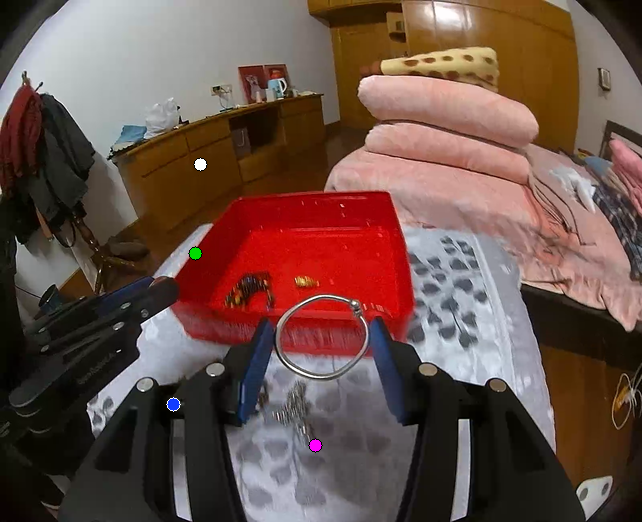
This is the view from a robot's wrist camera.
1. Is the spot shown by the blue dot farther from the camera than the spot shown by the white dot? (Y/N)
N.
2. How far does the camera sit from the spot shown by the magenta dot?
0.163 meters.
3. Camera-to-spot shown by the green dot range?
0.279 meters.
